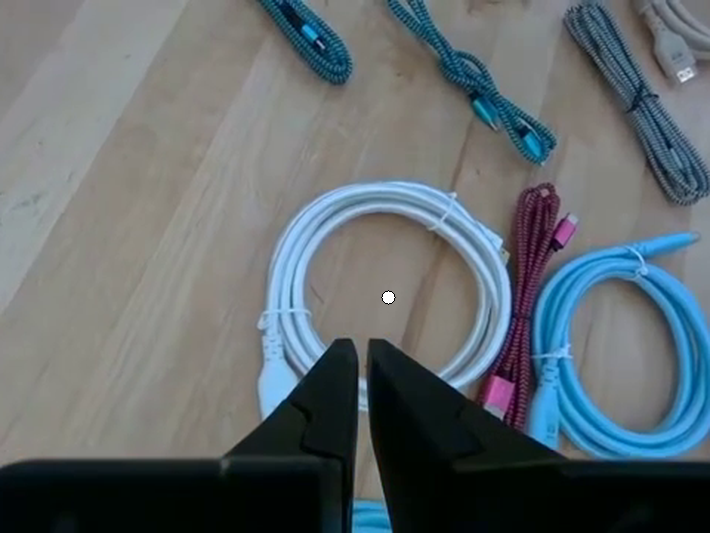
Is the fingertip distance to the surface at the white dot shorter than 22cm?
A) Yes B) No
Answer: A
